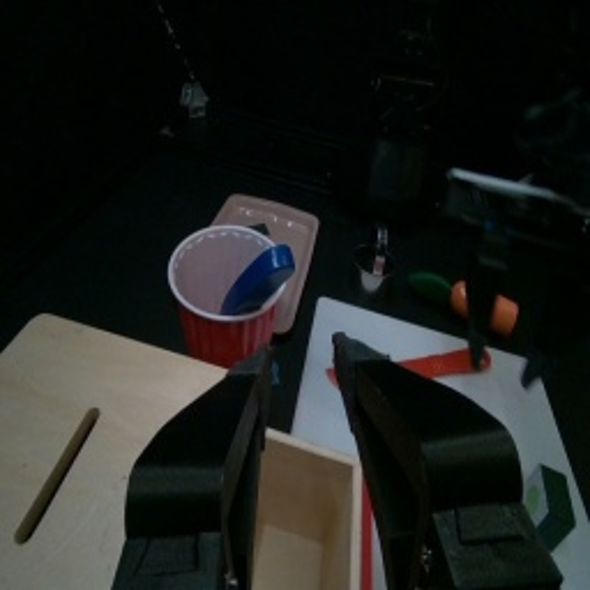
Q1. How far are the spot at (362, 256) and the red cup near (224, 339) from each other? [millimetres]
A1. 224 mm

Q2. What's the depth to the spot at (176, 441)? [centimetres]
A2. 8.0 cm

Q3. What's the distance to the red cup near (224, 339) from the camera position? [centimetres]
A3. 25.9 cm

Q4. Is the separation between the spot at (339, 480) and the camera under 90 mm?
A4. no

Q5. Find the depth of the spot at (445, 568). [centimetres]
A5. 6.5 cm

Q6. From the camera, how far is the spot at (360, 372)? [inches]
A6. 4.3 in

